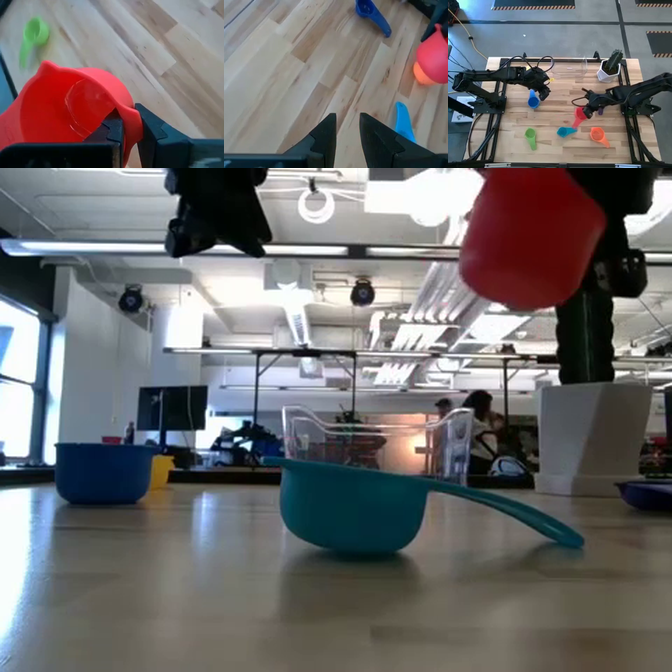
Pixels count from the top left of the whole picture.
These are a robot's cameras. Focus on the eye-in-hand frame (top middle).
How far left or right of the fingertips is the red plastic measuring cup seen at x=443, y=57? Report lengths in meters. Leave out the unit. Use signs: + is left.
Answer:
-0.135
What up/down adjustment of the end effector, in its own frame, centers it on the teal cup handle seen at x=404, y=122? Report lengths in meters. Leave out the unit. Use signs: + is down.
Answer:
+0.134
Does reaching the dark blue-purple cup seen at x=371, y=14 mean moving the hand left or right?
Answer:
right
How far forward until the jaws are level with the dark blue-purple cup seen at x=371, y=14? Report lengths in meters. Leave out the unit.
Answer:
0.373
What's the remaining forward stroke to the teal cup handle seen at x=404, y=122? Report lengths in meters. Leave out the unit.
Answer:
0.229
